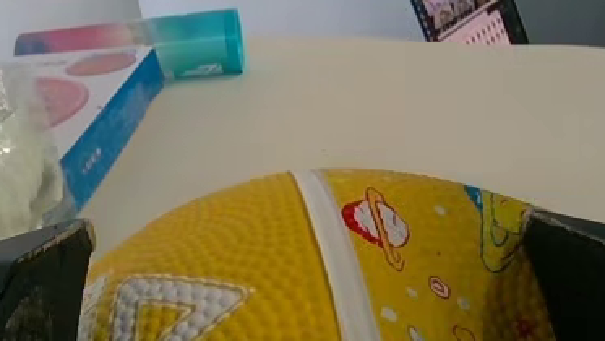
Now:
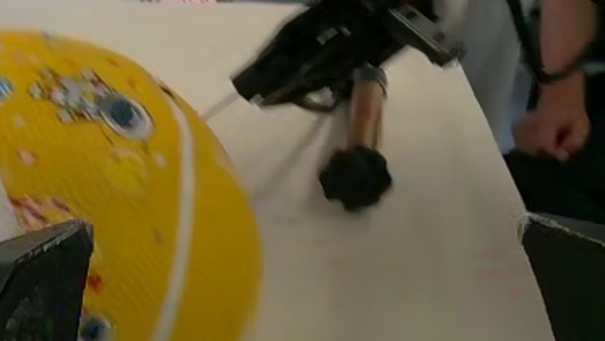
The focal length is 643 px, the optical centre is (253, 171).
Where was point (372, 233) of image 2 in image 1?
out of view
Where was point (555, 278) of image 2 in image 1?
on the gripper
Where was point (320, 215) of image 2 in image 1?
out of view
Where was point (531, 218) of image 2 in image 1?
on the gripper
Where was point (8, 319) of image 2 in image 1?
on the gripper
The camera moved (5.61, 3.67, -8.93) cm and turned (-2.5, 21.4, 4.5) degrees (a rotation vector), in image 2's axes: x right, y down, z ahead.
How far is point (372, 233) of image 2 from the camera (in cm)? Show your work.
Same point in image 1: out of view, so can't triangulate
Depth by eye: about 37.8 cm
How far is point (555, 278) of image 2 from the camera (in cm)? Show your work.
Same point in image 1: it moves with the camera, so can't triangulate
Depth by eye: about 9.4 cm
